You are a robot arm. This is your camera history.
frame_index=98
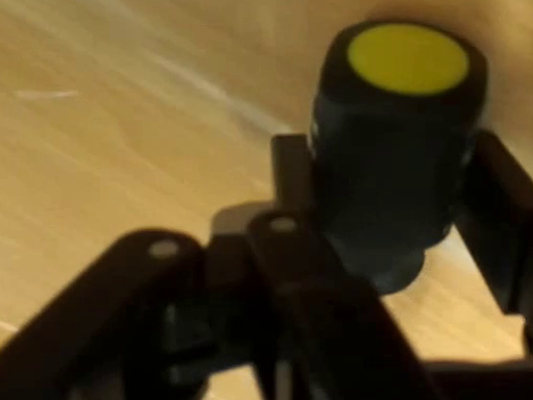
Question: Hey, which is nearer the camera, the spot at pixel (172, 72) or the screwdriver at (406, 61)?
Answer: The closer one is the screwdriver at (406, 61).

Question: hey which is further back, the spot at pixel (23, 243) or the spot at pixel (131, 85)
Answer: Looks like the spot at pixel (23, 243).

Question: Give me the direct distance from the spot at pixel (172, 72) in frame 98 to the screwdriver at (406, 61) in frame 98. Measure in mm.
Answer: Estimated: 58 millimetres.

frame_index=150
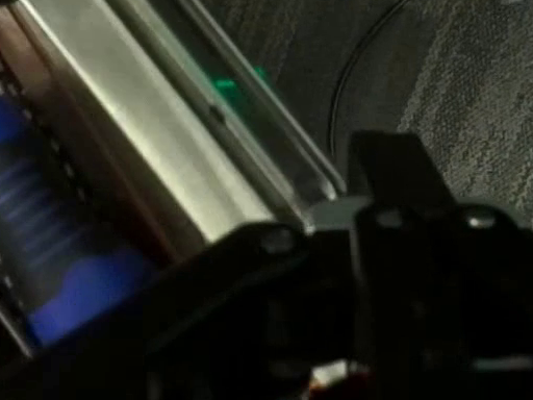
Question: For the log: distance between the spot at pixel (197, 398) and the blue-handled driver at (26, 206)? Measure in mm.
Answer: Looks like 119 millimetres.

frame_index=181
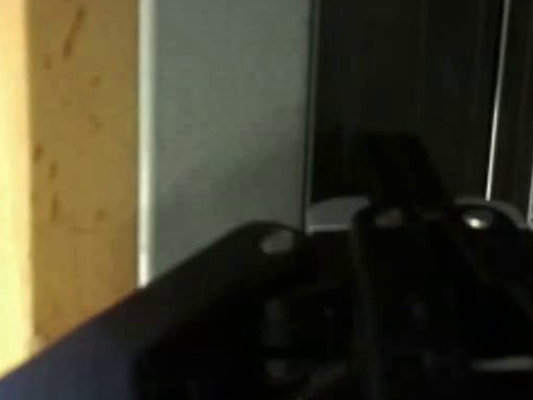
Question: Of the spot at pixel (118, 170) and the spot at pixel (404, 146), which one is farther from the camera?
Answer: the spot at pixel (404, 146)

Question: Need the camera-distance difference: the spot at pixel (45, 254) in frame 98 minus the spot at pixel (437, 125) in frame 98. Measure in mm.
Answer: 108 millimetres behind.

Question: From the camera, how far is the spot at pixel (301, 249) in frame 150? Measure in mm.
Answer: 125 millimetres.

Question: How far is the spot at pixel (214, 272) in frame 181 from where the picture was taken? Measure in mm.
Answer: About 117 millimetres from the camera.

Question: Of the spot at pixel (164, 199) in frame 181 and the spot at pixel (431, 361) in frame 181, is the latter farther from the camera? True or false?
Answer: False

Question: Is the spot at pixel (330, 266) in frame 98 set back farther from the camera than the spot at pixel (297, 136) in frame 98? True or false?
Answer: False

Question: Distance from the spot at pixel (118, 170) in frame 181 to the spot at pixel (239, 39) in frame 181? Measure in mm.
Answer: The distance is about 30 millimetres.

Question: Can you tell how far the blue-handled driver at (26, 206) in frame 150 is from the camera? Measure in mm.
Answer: The depth is 214 millimetres.

